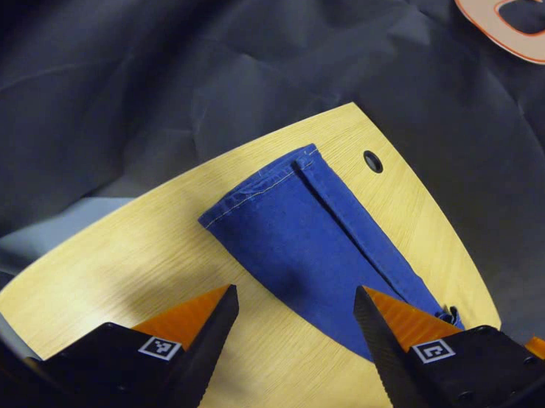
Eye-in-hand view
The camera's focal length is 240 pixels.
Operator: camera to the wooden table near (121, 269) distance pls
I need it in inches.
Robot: Around 7.2 inches.
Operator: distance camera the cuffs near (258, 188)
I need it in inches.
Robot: Around 11.3 inches.
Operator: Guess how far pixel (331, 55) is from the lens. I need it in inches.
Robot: Around 17.7 inches.
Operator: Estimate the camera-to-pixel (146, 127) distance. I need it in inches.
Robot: Around 25.7 inches.
